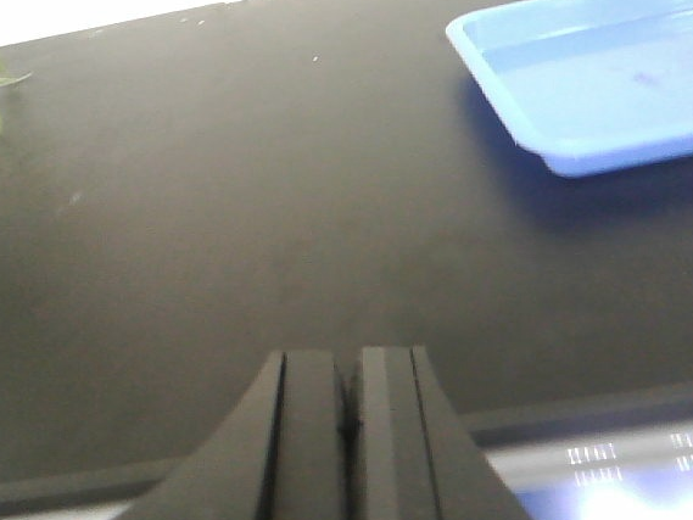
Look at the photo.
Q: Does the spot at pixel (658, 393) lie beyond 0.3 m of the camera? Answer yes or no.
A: No
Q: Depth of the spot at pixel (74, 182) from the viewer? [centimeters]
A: Around 48.4 cm.
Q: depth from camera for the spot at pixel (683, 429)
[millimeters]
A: 255 mm.
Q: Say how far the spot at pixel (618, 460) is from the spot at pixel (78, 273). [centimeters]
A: It comes to 31.9 cm.
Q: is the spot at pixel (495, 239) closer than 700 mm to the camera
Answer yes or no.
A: Yes
